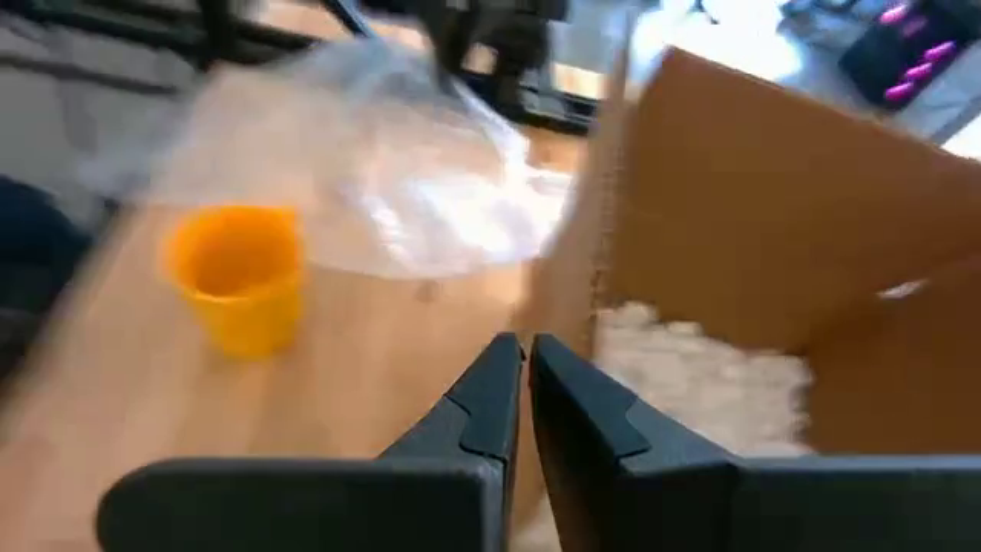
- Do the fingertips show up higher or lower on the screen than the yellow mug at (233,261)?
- Lower
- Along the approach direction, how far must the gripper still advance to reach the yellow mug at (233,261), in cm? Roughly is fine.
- Approx. 25 centimeters
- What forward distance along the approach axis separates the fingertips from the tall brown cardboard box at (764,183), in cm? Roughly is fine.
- Approx. 21 centimeters
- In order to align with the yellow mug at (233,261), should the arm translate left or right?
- Left
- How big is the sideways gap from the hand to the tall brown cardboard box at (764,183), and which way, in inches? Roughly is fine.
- Right: 6 inches
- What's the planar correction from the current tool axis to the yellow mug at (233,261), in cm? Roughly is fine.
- Left: 20 centimeters and down: 6 centimeters
